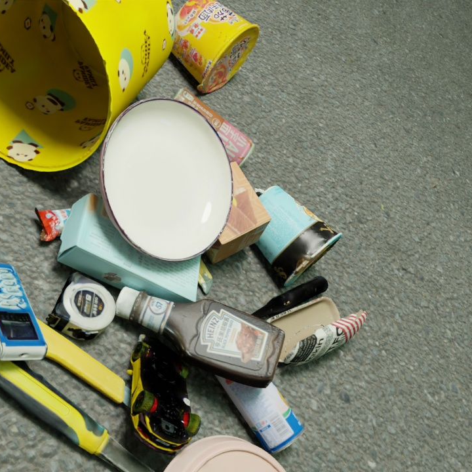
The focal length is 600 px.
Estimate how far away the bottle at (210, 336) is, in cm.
69.4
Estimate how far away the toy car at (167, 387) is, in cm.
65.1
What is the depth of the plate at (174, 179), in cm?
71.1
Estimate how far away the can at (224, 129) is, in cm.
94.0
